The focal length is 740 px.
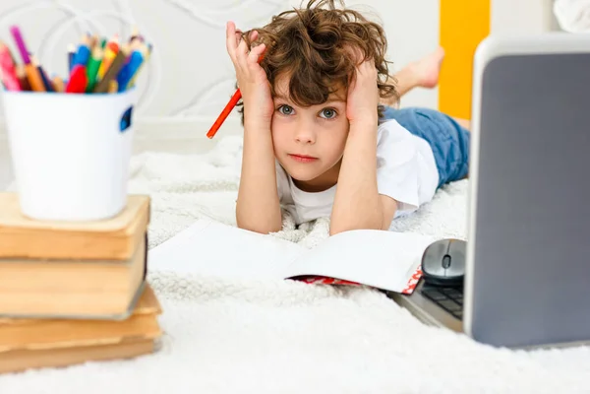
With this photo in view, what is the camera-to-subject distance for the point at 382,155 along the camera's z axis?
3.86ft

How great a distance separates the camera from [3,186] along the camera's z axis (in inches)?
66.2

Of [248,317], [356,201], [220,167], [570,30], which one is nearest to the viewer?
[248,317]

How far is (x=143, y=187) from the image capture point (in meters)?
1.42

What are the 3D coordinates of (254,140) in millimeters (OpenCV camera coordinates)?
(-61, -84, 1094)

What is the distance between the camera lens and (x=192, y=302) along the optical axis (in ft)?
2.46

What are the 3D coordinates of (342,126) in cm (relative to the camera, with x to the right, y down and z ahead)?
(7, -10, 108)

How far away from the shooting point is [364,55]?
1064 millimetres

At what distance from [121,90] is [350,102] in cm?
53

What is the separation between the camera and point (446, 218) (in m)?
1.23

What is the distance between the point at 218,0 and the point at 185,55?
0.23 m

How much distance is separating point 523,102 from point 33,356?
0.43 metres

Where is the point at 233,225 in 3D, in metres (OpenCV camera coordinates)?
(-0.10, 0.05, 1.20)

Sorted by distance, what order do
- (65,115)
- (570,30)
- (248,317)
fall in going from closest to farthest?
(65,115)
(248,317)
(570,30)

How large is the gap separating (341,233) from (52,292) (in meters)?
0.42

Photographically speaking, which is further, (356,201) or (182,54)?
(182,54)

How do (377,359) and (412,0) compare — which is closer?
(377,359)

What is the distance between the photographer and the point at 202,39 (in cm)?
270

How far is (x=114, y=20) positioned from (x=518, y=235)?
7.42 ft

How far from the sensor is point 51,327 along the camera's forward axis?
0.57 meters

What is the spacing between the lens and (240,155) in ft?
5.54

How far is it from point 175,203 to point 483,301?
757 mm

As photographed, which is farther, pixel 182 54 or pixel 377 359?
pixel 182 54
